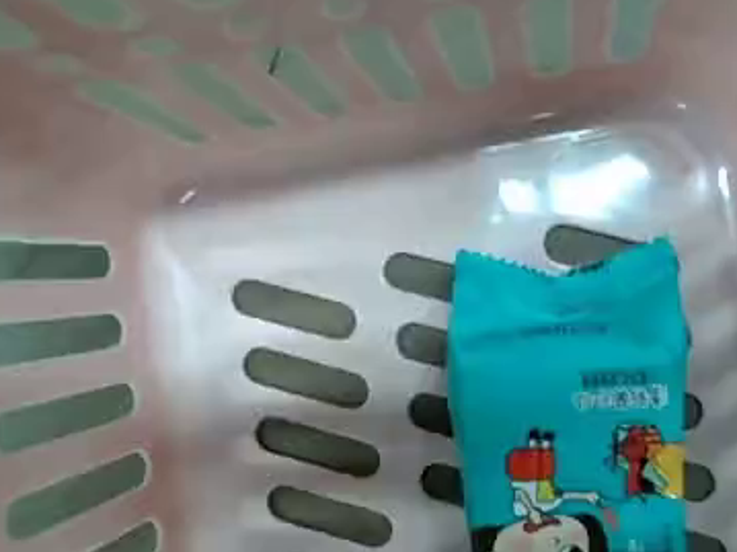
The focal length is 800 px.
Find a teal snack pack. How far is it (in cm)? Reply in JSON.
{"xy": [571, 497], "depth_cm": 16.6}
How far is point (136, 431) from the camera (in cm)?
18.9
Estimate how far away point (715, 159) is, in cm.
19.2
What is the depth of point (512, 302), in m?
0.18
